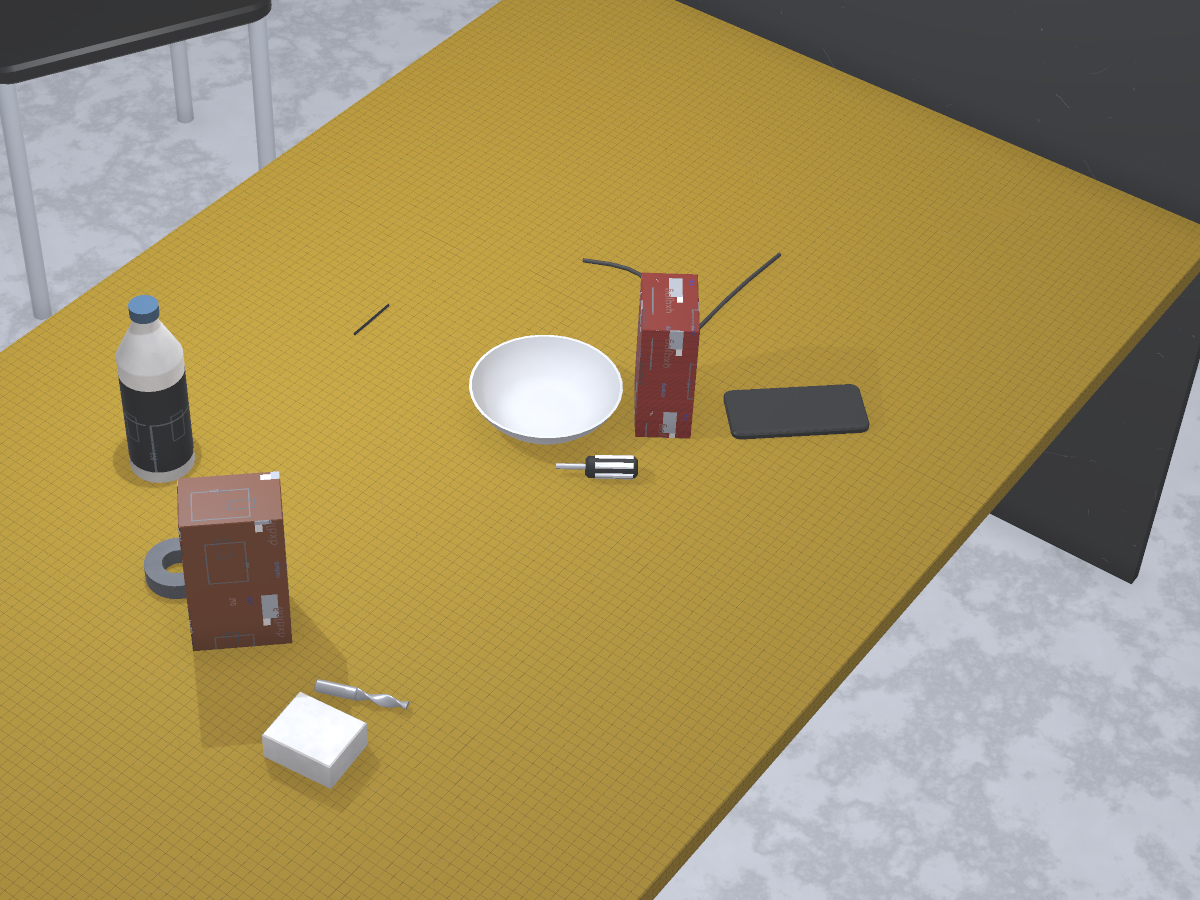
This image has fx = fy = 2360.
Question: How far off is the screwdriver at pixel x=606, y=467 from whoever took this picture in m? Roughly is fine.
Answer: 2.5m

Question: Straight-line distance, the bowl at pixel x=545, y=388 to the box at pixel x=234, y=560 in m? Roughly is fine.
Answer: 0.5m

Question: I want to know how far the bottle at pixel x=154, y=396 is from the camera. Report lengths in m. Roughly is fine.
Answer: 2.4m

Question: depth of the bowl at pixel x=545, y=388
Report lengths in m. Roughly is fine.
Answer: 2.6m

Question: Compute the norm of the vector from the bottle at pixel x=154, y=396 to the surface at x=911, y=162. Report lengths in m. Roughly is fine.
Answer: 1.0m

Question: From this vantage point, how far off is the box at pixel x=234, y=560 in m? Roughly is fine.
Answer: 2.2m

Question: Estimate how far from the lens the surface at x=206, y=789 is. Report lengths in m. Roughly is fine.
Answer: 2.2m

